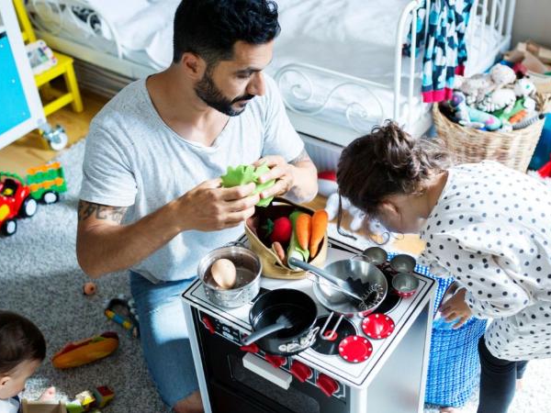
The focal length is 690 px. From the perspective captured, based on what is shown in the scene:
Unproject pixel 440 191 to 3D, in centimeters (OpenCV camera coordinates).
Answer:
(31, -3, 129)

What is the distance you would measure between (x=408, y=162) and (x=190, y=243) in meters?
0.63

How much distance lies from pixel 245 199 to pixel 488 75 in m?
1.51

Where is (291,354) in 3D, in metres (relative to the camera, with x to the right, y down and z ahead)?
(0.03, 0.25, 1.17)

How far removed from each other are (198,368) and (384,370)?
1.43 feet

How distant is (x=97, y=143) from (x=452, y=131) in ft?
4.13

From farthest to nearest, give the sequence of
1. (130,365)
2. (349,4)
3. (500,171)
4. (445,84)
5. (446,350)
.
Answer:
1. (349,4)
2. (445,84)
3. (130,365)
4. (446,350)
5. (500,171)

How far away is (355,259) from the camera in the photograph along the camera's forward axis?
132 cm

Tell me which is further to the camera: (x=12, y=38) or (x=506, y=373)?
(x=12, y=38)

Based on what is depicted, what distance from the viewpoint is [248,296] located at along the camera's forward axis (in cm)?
128

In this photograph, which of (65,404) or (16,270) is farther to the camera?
(16,270)

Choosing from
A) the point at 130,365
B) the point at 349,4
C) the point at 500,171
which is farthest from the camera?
the point at 349,4

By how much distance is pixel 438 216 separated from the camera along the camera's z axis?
1.25 meters

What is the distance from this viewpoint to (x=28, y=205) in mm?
2400

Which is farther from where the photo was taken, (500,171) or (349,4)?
(349,4)

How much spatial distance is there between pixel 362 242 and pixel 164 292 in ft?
2.43

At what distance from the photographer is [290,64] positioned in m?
2.20

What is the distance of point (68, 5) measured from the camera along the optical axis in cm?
272

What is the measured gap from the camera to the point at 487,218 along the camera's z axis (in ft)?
3.96

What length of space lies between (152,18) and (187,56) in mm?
1441

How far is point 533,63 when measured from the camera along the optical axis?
102 inches

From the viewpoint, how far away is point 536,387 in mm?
1780

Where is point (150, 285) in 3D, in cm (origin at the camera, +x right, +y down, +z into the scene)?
(-31, 20, 174)
